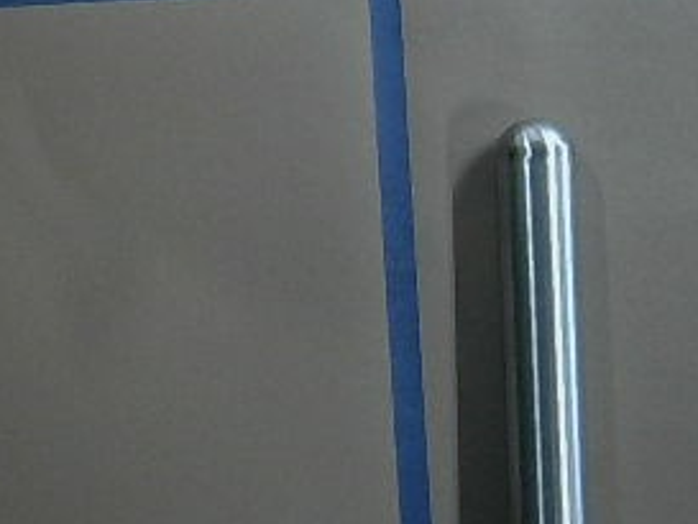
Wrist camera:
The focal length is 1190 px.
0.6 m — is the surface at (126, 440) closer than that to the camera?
Yes
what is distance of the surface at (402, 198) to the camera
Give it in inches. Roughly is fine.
15 in
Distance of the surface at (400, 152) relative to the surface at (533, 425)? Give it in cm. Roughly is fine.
9 cm
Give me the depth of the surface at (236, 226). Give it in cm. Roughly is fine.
37 cm
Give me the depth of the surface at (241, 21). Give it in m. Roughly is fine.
0.36 m
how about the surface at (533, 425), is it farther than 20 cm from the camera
Yes
